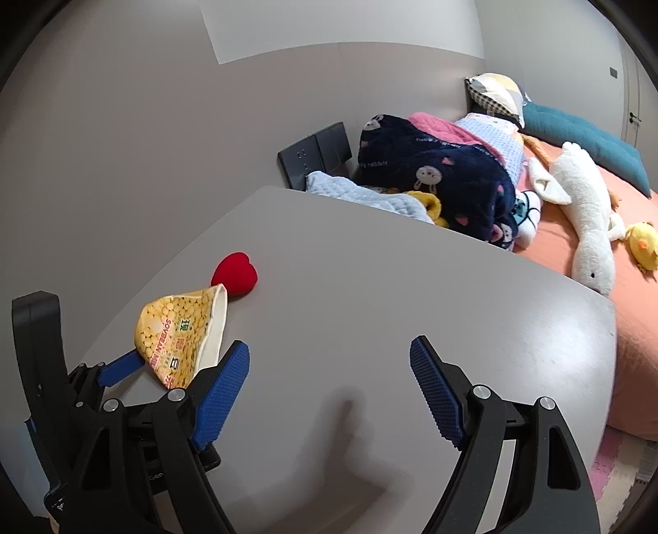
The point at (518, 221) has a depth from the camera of 48 centimetres.
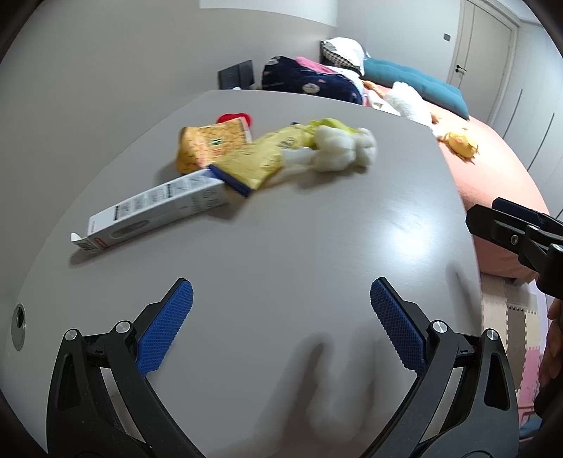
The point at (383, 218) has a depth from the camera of 18 centimetres.
